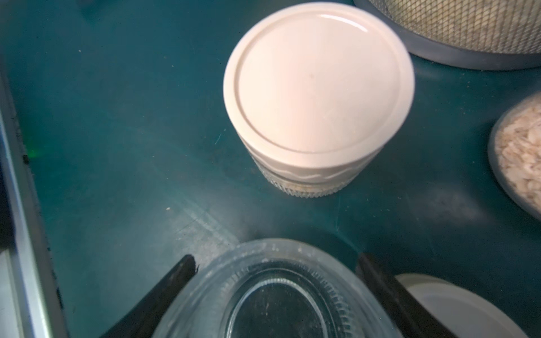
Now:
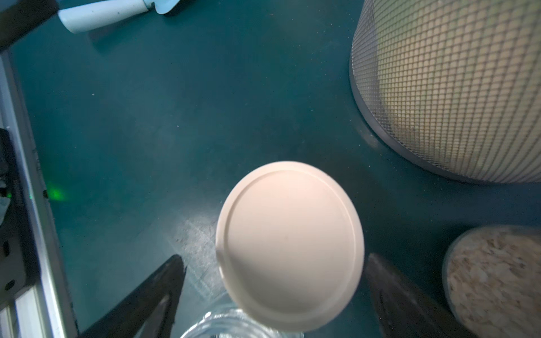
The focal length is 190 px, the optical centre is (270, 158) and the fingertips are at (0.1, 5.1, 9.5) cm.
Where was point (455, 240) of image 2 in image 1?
[498, 120]
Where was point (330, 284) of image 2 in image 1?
[374, 119]
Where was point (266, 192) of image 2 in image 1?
[280, 38]
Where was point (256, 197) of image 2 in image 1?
[269, 46]
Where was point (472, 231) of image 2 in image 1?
[518, 101]
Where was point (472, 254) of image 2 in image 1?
[525, 120]
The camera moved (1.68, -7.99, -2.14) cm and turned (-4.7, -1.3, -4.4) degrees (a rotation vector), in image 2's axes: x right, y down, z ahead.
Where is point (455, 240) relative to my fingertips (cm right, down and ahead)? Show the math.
Match in image 1: (498, 120)
Lens distortion: small
Without the rotation = (498, 120) rotated by (4.7, 1.3, 4.4) degrees = (516, 121)
Shift in y = 121 - 240 = -119 px
Pixels from centre = 121 - 158 = -37 px
Depth = (focal length × move down - pixels from centre × move ahead) / shift = (190 × (-7.99) - (-37) × (-2.14)) / (-119) = (-1518.1 - 79.18) / (-119) = -1597.28 / (-119) = 13.4 cm
Right of the camera ≈ 13.1 cm
Down from the camera ≈ 5.5 cm
From the fingertips = (right, down, depth) - fingertips = (13.1, 5.5, 13.4) - (0.1, 5.1, 9.5) = (13.0, 0.4, 3.9) cm
Would closing now pinch that exact spot? no
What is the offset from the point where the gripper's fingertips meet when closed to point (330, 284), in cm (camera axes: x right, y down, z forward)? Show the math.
Match in image 1: (374, 119)
Lens distortion: small
Without the rotation = (374, 119) rotated by (4.7, 1.3, 4.4) degrees = (385, 110)
Shift in y = 110 - 284 = -174 px
Pixels from centre = 110 - 158 = -48 px
Depth = (focal length × move down - pixels from centre × move ahead) / shift = (190 × (-7.99) - (-48) × (-2.14)) / (-174) = (-1518.1 - 102.72) / (-174) = -1620.82 / (-174) = 9.3 cm
Right of the camera ≈ 3.0 cm
Down from the camera ≈ 5.8 cm
From the fingertips = (right, down, depth) - fingertips = (3.0, 5.8, 9.3) - (0.1, 5.1, 9.5) = (2.9, 0.7, -0.2) cm
Would closing now pinch that exact spot? maybe
